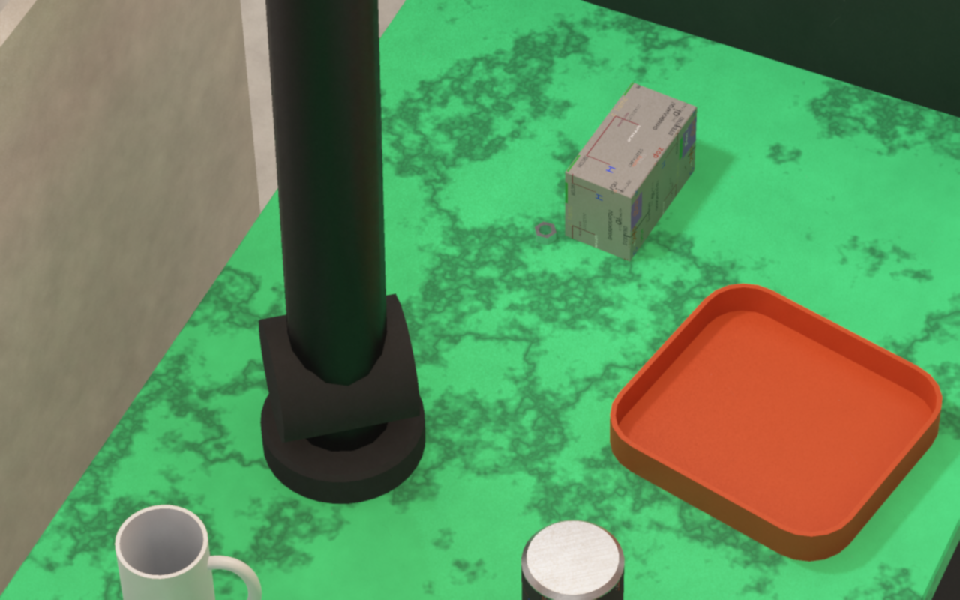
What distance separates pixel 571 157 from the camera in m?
2.981

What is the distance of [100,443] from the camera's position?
3.362 m

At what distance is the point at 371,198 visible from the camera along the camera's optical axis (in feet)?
8.236

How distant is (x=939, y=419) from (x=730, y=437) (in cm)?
16.1

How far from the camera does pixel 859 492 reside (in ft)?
8.993

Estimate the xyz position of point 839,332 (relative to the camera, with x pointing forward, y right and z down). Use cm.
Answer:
(281.4, 28.2, 2.6)

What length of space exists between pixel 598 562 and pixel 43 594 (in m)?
0.433

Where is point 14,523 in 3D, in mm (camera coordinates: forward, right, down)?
(3232, -419, 201)

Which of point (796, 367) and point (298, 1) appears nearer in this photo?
point (298, 1)

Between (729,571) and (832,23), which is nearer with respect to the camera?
(729,571)

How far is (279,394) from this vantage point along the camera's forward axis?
8.743 ft

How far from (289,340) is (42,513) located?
68.2 cm

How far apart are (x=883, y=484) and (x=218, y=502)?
0.507 meters

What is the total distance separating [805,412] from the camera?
2.794 meters

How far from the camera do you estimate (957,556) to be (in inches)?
134.95

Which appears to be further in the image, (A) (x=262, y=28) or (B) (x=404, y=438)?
(A) (x=262, y=28)

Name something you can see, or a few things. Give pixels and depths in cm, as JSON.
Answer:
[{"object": "nut", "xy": [544, 229], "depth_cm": 292.4}, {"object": "tray", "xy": [775, 421], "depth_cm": 278.8}]

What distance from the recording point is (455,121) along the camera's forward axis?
3011 mm
